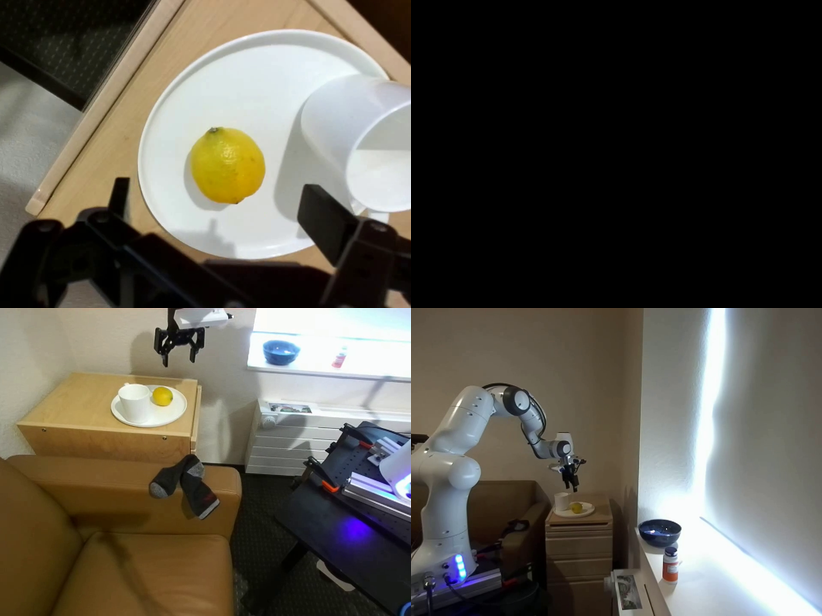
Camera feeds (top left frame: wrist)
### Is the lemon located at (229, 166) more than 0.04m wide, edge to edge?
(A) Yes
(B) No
(A)

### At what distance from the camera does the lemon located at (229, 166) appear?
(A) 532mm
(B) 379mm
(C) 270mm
(C)

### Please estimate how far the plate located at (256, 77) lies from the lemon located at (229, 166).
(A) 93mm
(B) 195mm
(A)

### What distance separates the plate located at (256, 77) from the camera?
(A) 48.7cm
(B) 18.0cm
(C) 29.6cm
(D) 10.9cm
(C)

